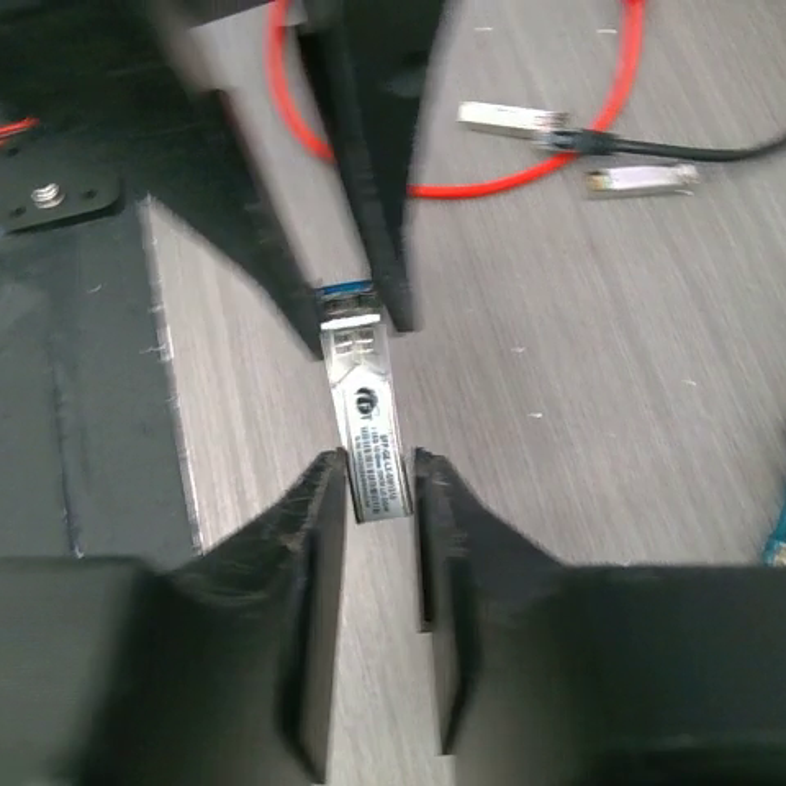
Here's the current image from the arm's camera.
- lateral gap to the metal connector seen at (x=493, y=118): Right: 0.06 metres
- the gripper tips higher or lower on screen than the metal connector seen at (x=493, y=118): Lower
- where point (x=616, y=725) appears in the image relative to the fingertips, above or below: Below
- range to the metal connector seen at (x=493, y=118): 0.35 metres
